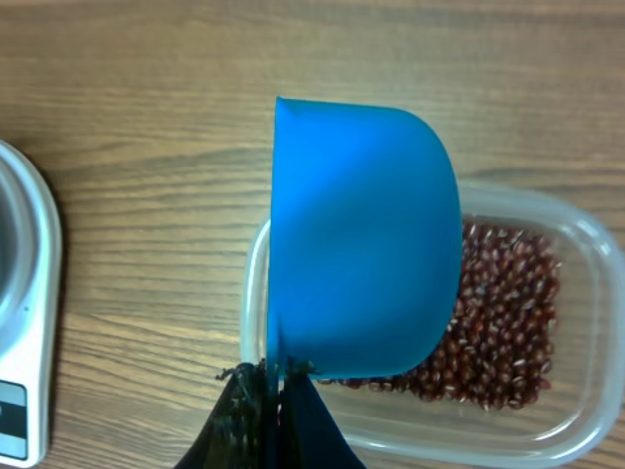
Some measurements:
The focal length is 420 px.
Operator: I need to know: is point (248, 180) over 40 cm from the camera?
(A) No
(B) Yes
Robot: A
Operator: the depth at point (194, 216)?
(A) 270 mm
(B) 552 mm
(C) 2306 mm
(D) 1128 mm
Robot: A
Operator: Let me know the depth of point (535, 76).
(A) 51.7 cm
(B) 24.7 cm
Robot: B
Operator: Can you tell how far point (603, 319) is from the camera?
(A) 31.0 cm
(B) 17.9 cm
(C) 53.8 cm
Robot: B
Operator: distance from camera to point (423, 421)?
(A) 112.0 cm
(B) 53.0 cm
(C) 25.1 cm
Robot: C
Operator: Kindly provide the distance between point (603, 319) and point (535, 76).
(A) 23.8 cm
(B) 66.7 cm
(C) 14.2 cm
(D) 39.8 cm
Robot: C
